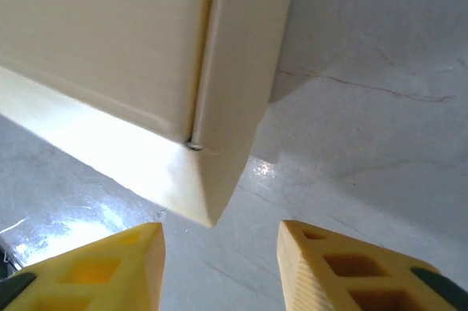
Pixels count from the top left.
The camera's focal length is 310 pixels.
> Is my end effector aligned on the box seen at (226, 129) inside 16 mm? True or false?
False
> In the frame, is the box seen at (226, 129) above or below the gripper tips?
Above
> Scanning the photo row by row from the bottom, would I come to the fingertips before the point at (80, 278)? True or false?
False
